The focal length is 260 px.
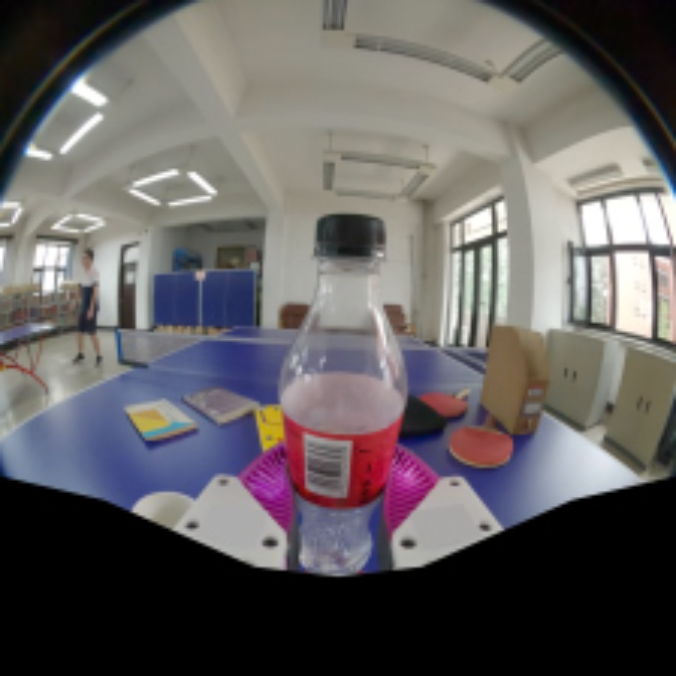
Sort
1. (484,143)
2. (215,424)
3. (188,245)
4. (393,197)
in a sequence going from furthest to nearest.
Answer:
1. (188,245)
2. (393,197)
3. (484,143)
4. (215,424)

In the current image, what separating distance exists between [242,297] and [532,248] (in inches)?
225.07

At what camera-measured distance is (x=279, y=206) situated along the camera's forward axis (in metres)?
5.28

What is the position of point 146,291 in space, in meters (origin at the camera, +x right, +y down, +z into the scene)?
(-5.337, -1.276, 5.803)

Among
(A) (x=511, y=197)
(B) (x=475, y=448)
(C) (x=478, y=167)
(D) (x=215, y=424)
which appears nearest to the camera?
(B) (x=475, y=448)

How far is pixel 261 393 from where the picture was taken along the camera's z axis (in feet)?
2.33

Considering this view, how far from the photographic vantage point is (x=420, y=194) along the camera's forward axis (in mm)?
5380

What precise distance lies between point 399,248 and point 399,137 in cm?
321.3

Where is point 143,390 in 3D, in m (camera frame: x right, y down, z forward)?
(-0.578, 0.159, 0.609)

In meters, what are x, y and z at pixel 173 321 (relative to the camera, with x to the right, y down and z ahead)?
(-4.294, -0.410, 5.903)

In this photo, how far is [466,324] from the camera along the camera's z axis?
490.5cm

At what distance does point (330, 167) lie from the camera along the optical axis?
3.61 metres

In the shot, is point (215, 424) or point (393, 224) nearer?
point (215, 424)

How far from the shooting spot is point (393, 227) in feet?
19.73

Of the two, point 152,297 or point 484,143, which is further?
point 152,297

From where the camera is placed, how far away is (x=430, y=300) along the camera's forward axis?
20.271 feet

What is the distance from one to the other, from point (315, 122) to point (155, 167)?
358.2 centimetres

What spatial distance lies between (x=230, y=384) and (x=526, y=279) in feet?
10.04

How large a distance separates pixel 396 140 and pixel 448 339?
4316mm

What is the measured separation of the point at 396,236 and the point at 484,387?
6040 millimetres

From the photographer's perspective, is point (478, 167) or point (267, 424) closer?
point (267, 424)

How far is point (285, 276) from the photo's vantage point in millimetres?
6084

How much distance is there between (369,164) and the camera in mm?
4203
